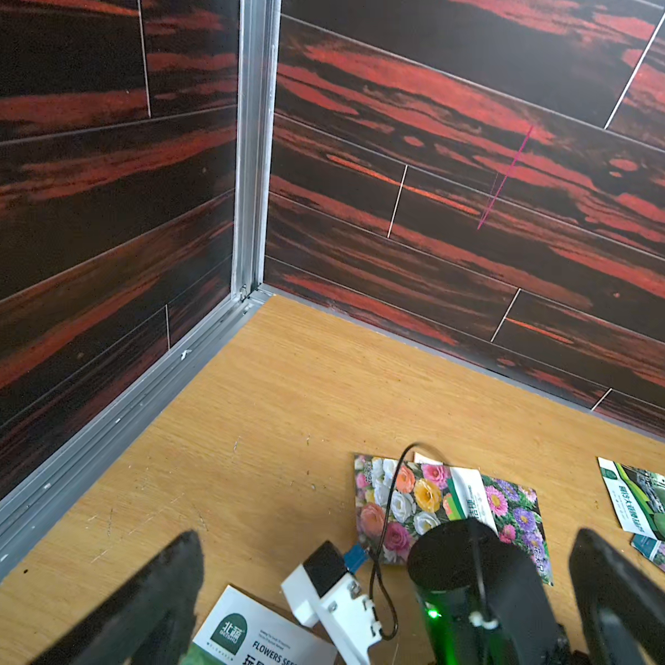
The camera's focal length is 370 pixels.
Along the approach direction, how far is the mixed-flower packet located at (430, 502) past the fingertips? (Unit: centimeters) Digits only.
25.7
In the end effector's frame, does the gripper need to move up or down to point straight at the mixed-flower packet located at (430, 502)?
down
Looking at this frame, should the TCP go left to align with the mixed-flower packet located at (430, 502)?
No
